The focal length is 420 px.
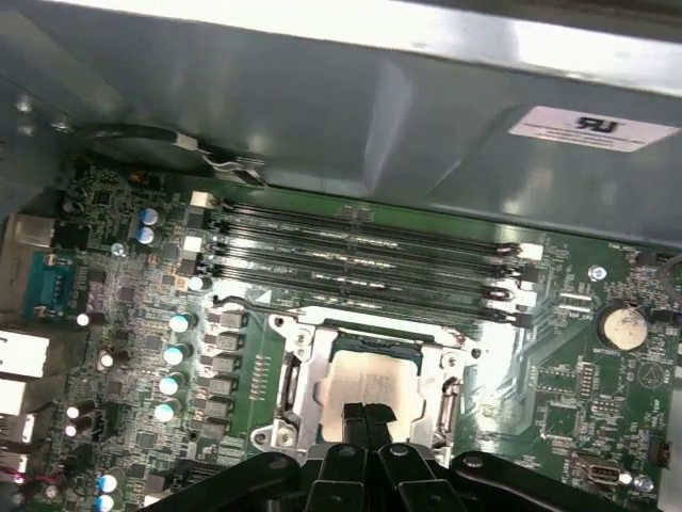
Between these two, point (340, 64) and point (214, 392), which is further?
point (214, 392)

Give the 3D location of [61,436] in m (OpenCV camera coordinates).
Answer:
(-0.131, 0.083, 0.197)

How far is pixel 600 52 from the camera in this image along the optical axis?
2.13 inches

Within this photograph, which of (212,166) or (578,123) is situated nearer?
(578,123)

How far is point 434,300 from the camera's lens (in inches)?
7.89

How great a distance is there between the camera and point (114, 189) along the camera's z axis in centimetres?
20.5

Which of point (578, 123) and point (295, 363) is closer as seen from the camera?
point (578, 123)

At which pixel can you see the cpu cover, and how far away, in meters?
(293,368), 0.196 meters

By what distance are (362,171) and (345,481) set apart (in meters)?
0.114

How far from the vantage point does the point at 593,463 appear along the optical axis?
0.618 feet

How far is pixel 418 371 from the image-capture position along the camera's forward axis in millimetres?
194

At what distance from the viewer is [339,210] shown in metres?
0.202

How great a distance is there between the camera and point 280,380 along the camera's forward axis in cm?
19.6

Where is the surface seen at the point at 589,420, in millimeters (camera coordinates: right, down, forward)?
(120, 76, 199)

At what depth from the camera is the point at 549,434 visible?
199mm

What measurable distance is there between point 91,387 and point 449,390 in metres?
0.170

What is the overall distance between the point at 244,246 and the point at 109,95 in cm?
8.9

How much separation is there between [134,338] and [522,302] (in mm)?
180
